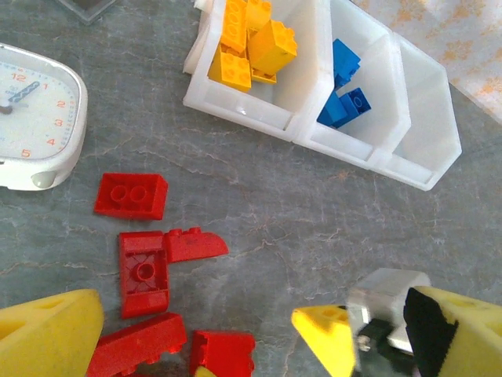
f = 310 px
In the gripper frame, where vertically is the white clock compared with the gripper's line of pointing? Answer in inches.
Up by 1.0 inches

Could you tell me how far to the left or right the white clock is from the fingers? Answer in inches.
Left by 5.8 inches

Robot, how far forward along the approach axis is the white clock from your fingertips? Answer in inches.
Roughly 5.2 inches

